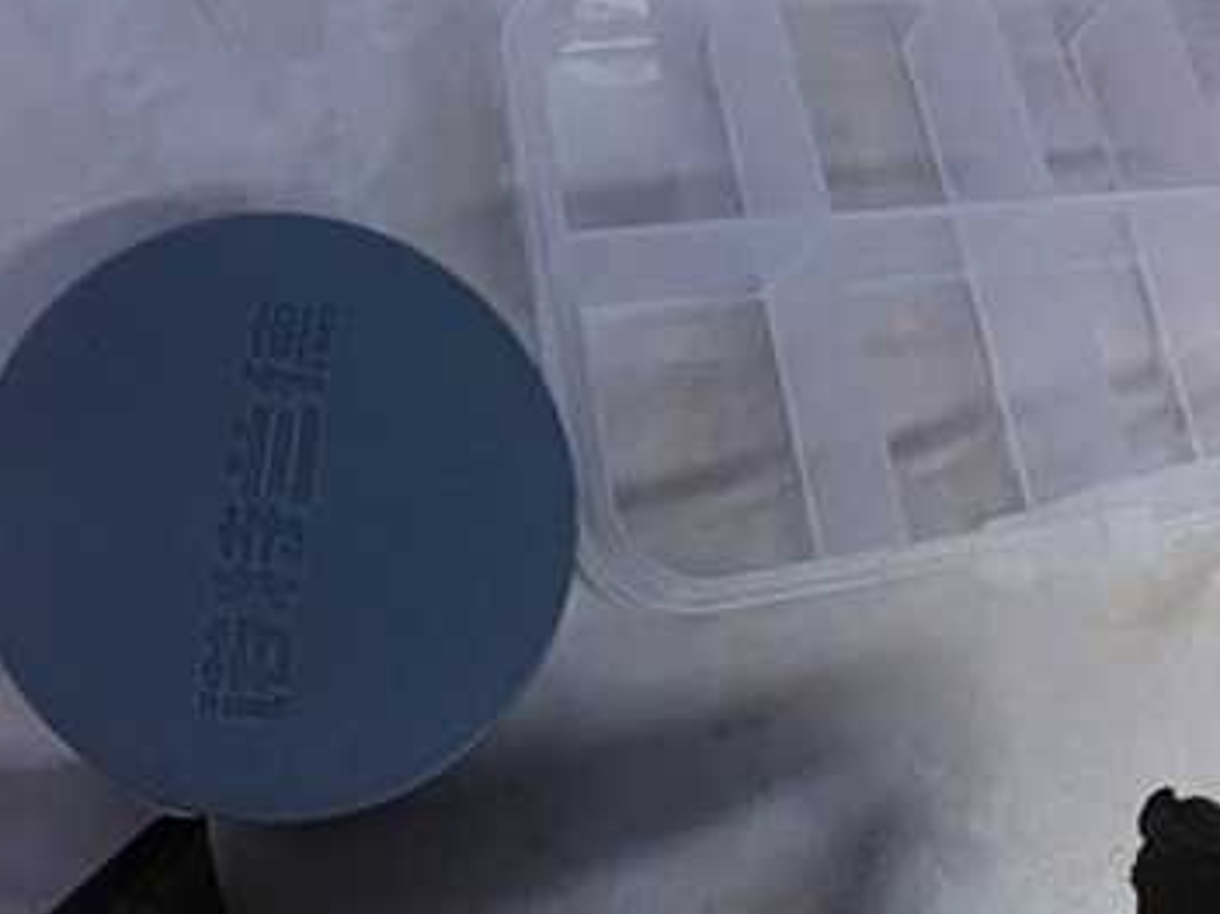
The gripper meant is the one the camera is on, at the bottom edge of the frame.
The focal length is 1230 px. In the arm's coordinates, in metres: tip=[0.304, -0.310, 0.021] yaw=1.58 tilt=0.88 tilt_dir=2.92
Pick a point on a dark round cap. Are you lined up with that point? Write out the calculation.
Dark round cap: at (272, 516)
Spot straight below the gripper: (641, 871)
Error right in the picture ≈ -0.035 m
Error up in the picture ≈ 0.030 m
Picture right, in the arm's axes = (cos(yaw), sin(yaw)) = (cos(1.58), sin(1.58)) = (-0.009, 1.000)
Picture up, in the arm's axes = (-sin(yaw), cos(yaw)) = (-1.000, -0.009)
Move = error right · picture right + error up · picture up = -0.035 · (-0.009, 1.000) + 0.030 · (-1.000, -0.009) = (-0.030, -0.035) m
Goal = tip + move = (0.304, -0.310) + (-0.030, -0.035) = (0.274, -0.345) m
Distance to move = √((-0.030)² + (-0.035)²) = 0.046 m
Lined up (within 0.02 m)? 0.046 ≥ 0.02, so no
